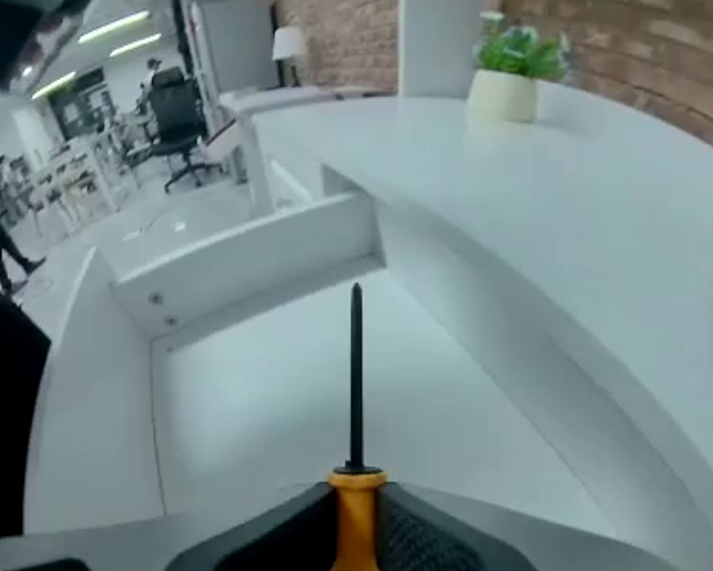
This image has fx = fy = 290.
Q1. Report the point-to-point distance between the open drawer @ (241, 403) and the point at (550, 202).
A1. approximately 29.2 cm

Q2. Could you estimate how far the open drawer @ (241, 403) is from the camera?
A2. approximately 21.6 cm

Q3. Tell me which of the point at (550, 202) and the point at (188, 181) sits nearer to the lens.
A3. the point at (550, 202)

